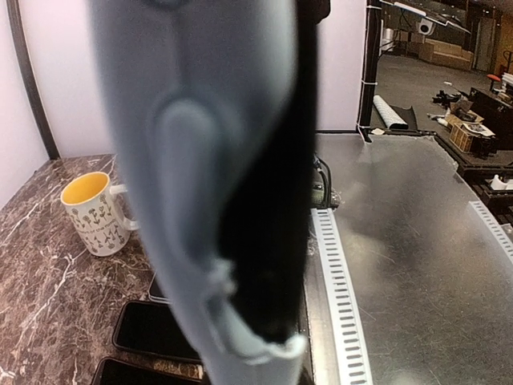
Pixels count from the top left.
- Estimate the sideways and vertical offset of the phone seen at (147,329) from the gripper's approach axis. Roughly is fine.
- Go 13 centimeters left and 19 centimeters down.
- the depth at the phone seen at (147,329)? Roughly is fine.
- Depth: 30 centimeters.
